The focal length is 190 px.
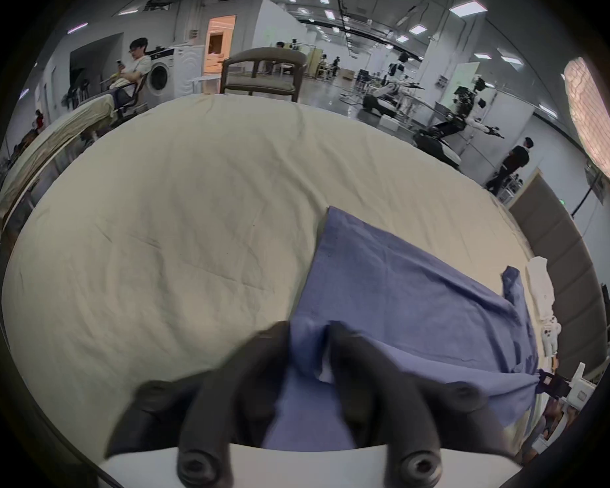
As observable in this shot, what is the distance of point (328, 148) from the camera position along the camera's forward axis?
0.398m

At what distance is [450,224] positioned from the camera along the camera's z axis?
341mm

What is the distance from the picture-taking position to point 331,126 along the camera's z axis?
0.508 meters

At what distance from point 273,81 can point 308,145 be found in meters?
1.222

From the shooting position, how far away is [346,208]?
0.281m

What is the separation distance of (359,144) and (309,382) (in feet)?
1.749

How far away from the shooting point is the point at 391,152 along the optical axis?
500 millimetres

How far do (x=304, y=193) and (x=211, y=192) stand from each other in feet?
0.460

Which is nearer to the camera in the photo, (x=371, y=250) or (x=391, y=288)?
(x=391, y=288)

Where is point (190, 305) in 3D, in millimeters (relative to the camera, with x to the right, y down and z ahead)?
(-113, 60, 156)

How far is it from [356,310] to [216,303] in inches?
5.31

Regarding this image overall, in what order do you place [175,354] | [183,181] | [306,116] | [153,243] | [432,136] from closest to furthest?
[175,354], [153,243], [183,181], [306,116], [432,136]

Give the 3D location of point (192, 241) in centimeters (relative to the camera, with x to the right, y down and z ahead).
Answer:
(-13.2, -0.3, 19.5)

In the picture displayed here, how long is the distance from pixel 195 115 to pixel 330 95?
437.8 cm

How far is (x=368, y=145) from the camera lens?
0.478 metres

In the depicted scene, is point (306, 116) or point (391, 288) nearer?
point (391, 288)

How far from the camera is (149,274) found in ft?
0.524

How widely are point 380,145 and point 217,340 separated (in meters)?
0.629

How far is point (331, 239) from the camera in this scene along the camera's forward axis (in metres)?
0.233

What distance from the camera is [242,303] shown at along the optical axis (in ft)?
0.558

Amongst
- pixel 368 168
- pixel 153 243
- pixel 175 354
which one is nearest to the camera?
pixel 175 354

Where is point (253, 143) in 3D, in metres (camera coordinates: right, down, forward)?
(-0.109, -0.209, 0.345)

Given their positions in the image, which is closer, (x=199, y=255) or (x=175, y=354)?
(x=175, y=354)
